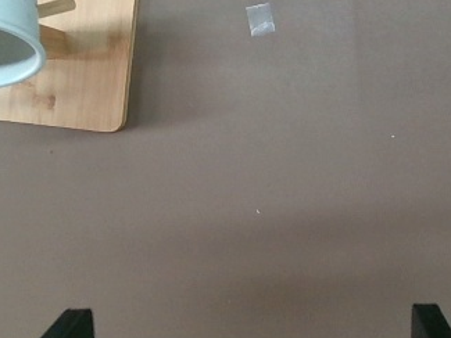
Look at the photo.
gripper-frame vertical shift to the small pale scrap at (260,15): 128 mm up
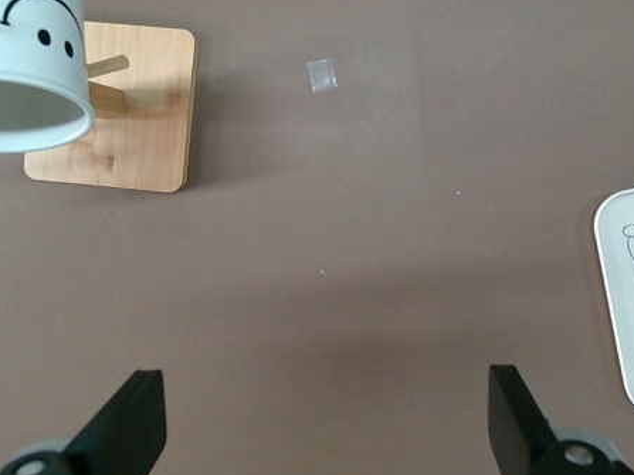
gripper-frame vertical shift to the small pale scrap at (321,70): 128 mm up
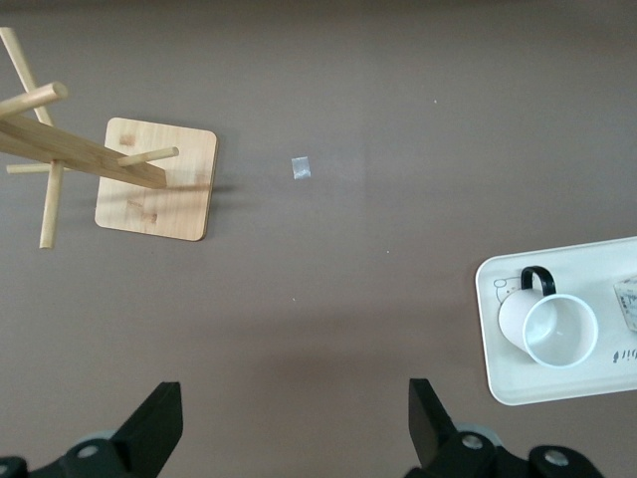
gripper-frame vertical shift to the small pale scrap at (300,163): 142 mm up
